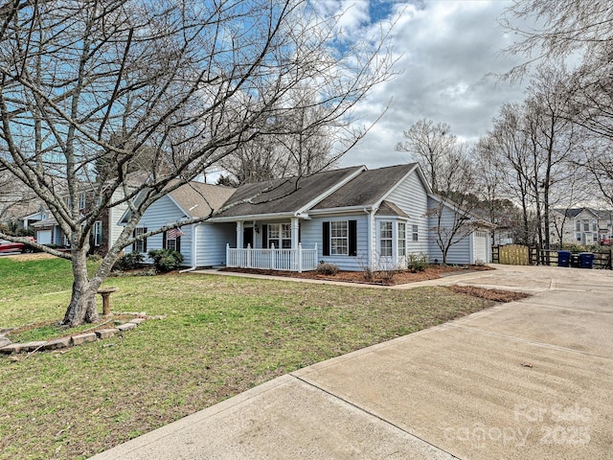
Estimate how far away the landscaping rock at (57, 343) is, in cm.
466.4
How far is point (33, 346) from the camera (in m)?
4.590
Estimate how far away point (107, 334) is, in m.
5.133
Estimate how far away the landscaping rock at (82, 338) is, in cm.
490.2
